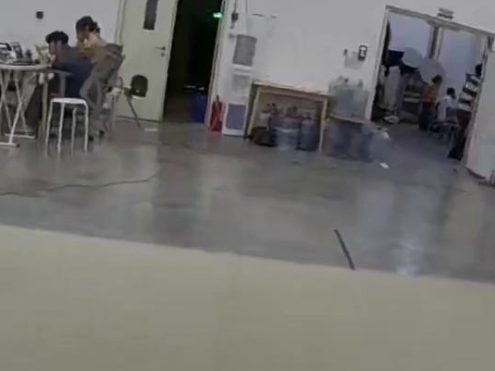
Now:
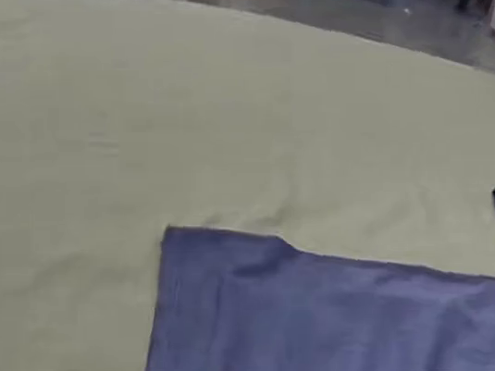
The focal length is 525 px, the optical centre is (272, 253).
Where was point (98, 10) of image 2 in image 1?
[46, 275]
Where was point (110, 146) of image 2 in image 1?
out of view
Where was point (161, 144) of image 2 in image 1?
out of view
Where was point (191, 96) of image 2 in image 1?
out of view
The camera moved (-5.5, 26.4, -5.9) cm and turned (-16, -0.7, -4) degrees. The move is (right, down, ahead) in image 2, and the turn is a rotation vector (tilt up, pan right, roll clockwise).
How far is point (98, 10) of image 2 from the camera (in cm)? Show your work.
Same point in image 1: (46, 275)
Lens distortion: too large to triangulate
Depth ≈ 102.2 cm
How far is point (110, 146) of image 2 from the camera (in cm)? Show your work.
Same point in image 1: out of view, so can't triangulate
Depth ≈ 54.2 cm
